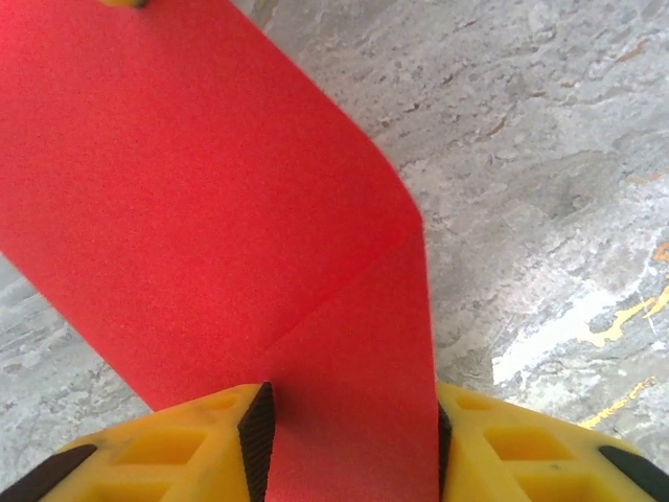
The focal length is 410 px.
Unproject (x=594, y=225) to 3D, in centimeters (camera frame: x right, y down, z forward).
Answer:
(6.2, -0.6, 9.8)

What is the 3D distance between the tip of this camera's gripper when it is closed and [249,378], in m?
0.027

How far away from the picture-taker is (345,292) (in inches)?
3.69

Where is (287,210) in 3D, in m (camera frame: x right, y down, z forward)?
(-0.012, -0.010, 0.099)

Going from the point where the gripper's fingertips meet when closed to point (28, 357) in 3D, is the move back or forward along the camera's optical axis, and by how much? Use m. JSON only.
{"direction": "forward", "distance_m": 0.021}

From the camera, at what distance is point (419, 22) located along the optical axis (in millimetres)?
101

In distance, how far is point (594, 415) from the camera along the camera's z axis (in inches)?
3.94

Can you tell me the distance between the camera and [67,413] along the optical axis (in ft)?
0.373

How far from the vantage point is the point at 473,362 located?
0.102m

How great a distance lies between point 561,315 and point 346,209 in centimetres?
5.9

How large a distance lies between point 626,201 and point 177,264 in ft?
0.367

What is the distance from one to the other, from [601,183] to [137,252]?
4.61 inches

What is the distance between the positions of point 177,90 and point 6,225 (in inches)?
2.39

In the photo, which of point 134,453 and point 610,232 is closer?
point 134,453

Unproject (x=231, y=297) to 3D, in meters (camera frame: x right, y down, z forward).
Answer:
(-0.027, 0.012, 0.103)

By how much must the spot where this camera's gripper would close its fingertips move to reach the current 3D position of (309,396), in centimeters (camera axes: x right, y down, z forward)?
(-0.8, -0.2, 0.1)

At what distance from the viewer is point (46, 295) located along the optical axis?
0.367ft

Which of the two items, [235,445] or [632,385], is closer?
[235,445]

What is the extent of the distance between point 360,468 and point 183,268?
0.064 meters

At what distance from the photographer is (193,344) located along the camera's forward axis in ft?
0.347

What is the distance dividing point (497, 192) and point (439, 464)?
63 millimetres

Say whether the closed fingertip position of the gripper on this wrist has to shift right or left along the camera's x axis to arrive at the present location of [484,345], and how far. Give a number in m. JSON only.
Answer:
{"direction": "right", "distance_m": 0.035}

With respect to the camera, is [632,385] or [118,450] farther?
[632,385]

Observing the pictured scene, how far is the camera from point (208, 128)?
100 mm

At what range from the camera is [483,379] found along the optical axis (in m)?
0.102
